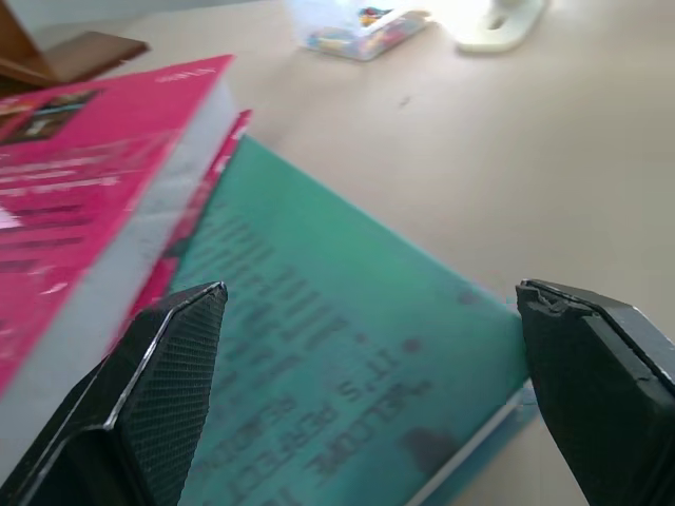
**Find which of the spot at (103, 181) and the spot at (513, 395) lies farther from the camera.**
Looks like the spot at (103, 181).

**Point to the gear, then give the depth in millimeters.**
I can't find the gear in this picture.

**The teal book seen at (347, 358) is less than 200 mm from camera, true? Answer yes or no.**
Yes.

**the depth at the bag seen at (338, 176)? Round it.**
I can't see the bag here.

